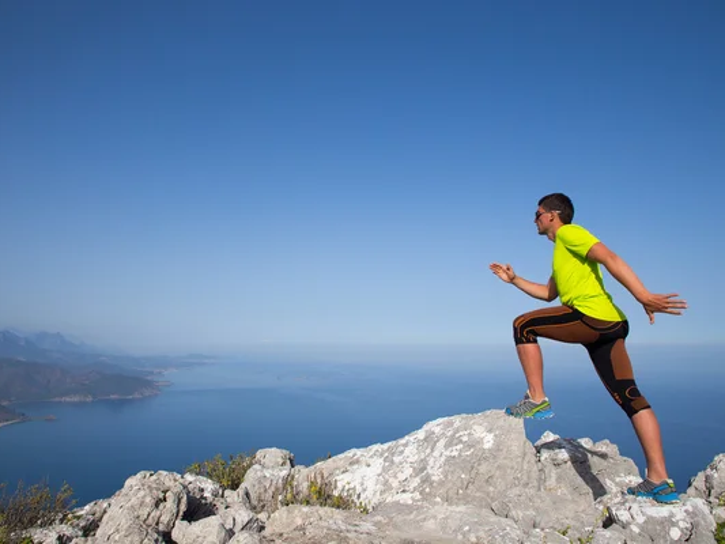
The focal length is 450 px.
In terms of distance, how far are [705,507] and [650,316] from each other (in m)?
2.08

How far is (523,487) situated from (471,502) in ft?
2.46

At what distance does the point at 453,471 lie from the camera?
658 centimetres

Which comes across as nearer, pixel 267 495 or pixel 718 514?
pixel 718 514

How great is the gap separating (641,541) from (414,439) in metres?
3.67

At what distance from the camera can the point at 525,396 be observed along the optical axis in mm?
6139

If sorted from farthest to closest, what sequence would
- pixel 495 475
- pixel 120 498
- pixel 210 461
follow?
1. pixel 210 461
2. pixel 495 475
3. pixel 120 498

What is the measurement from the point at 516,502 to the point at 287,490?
3279 mm

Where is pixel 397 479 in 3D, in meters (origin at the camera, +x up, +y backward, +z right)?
(-3.18, -6.88, 0.54)

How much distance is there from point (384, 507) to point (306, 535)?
6.47ft

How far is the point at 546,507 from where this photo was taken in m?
5.73

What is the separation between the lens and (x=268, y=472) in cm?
700

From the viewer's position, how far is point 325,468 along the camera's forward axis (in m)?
7.87

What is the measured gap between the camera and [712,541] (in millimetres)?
4373

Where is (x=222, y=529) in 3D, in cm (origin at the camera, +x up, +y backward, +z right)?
(-264, -456, -143)

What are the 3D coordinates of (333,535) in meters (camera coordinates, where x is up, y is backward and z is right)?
(-2.48, -4.21, -0.27)

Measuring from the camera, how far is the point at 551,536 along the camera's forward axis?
15.5 ft

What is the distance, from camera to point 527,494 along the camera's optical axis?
235 inches

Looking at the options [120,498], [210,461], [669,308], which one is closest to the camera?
[669,308]

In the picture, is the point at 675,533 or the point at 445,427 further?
the point at 445,427

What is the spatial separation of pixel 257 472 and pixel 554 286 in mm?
5176

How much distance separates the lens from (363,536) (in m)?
4.27

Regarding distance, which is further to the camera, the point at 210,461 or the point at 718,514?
the point at 210,461
